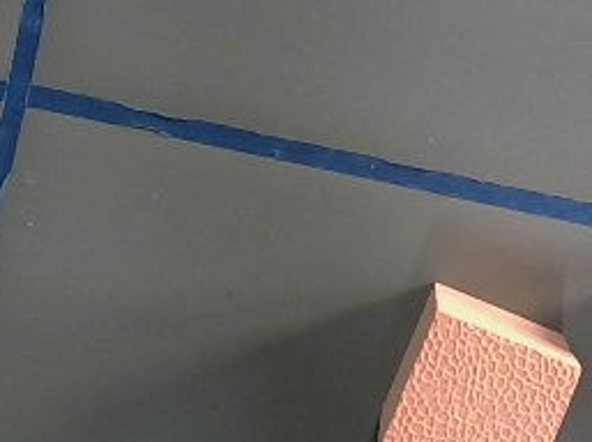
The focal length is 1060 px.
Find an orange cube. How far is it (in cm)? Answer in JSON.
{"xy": [477, 399], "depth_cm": 40.2}
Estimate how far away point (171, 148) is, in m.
0.46
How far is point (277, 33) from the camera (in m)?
0.46
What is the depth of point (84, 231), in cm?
45.6
